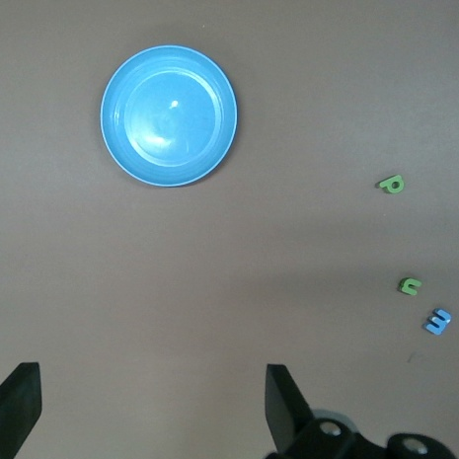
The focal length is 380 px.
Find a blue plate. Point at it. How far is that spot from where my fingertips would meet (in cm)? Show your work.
Where the fingertips would meet: pixel (152, 385), depth ~ 16.4 cm
Blue plate: pixel (168, 104), depth ~ 56.7 cm
Ahead = object depth - fingertip depth = 56.7 - 16.4 = 40.3 cm
Right of the fingertips ~ -0.2 cm
Down from the fingertips ~ -26.6 cm
Straight-line distance = sqrt(ahead**2 + right**2 + down**2) = sqrt(40.3**2 + (-0.2)**2 + (-26.6)**2) = 48.3 cm
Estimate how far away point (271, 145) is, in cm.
56.9
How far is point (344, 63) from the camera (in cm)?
54.6
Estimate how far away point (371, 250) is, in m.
0.581
